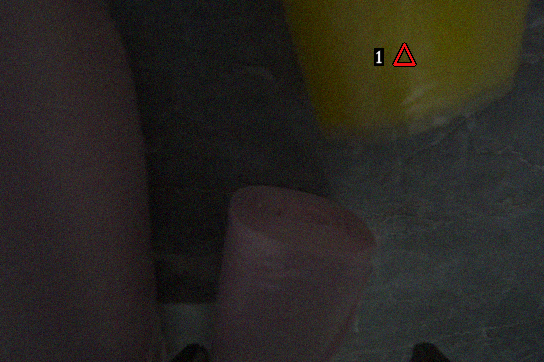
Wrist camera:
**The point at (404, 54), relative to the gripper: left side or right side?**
right

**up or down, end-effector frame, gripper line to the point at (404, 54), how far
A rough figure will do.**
0.09 meters up

